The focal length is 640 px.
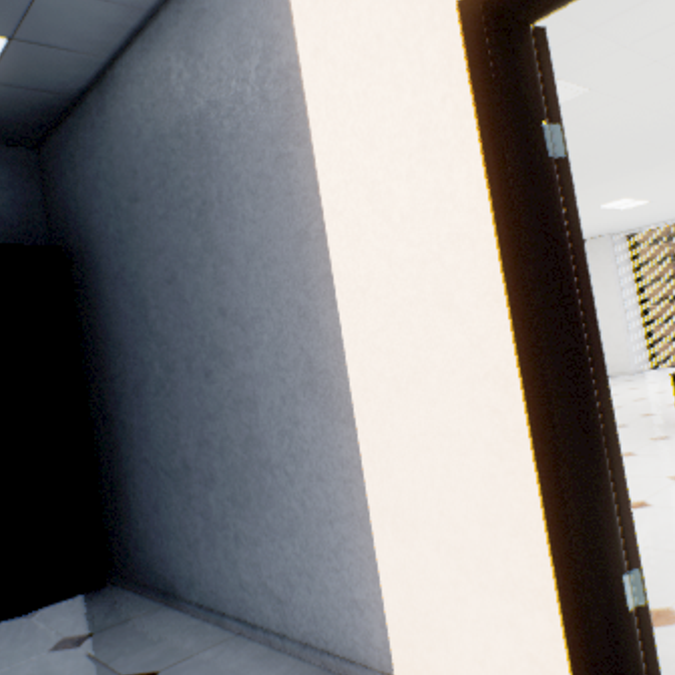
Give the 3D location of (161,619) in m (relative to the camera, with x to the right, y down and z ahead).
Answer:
(-0.91, 1.45, 3.35)

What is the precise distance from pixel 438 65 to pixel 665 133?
5.82 meters

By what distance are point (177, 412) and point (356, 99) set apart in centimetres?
188

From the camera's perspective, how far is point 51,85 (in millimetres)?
3677

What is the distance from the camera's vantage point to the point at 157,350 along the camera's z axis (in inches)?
135

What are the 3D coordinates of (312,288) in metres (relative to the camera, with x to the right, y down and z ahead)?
(-0.09, -0.19, 2.42)

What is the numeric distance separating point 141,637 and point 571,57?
443 centimetres

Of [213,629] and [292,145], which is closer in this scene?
[292,145]

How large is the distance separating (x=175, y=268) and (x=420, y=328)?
63.3 inches

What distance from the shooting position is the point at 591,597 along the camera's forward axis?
1.70 metres

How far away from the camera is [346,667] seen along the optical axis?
8.03ft

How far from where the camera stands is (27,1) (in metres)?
2.88

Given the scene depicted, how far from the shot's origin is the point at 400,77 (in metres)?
2.01

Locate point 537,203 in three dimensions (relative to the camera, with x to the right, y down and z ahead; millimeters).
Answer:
(557, -375, 1788)

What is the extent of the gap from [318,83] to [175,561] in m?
2.55

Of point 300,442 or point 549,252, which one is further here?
point 300,442

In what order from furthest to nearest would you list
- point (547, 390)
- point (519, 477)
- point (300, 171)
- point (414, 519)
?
point (300, 171), point (414, 519), point (519, 477), point (547, 390)

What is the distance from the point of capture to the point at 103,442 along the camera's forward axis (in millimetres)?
4091

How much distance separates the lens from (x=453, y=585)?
2.03 metres

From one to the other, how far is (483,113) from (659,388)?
9.77m

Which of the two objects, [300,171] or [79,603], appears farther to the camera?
[79,603]

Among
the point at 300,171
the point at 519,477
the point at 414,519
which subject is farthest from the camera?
the point at 300,171

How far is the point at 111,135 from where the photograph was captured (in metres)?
3.62
